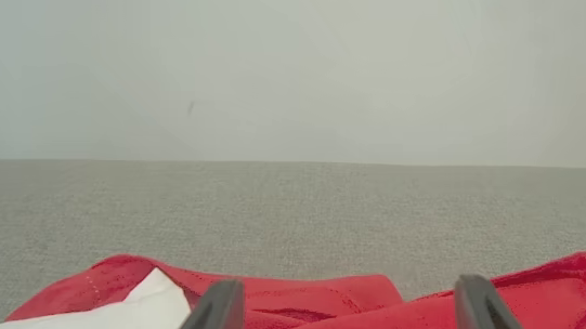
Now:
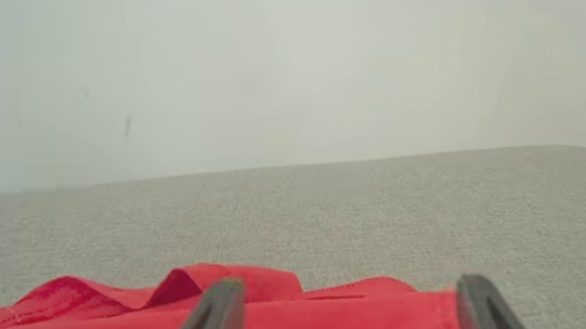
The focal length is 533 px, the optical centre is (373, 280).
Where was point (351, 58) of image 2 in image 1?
[421, 62]
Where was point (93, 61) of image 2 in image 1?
[168, 38]
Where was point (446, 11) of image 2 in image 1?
[524, 23]
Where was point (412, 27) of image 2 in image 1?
[486, 36]
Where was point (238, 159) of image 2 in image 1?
[297, 150]
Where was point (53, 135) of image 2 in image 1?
[120, 107]
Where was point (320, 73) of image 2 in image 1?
[388, 72]
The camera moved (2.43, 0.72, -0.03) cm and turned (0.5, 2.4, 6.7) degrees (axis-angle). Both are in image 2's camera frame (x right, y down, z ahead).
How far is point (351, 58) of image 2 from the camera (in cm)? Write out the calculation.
In image 1: (421, 62)
Lens distortion: small
Without the rotation = (421, 62) rotated by (-0.5, -2.4, -6.7) degrees = (373, 65)
Parallax in x = 373 - 351 = 22 px
Pixels from centre = 373 - 373 = 0 px
Depth = (focal length · move right - pixels from centre · move ahead) / parallax = (533 · 2.43 - 0 · (-0.03)) / 22 = (1295.19 - 0) / 22 = 1295.19 / 22 = 58.9 cm
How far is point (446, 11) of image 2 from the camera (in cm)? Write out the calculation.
In image 1: (524, 23)
Lens distortion: small
Without the rotation = (524, 23) rotated by (-0.5, -2.4, -6.7) degrees = (469, 17)
Parallax in x = 469 - 446 = 23 px
Pixels from centre = 469 - 373 = 96 px
Depth = (focal length · move right - pixels from centre · move ahead) / parallax = (533 · 2.43 - 96 · (-0.03)) / 23 = (1295.19 - (-2.88)) / 23 = 1298.07 / 23 = 56.4 cm
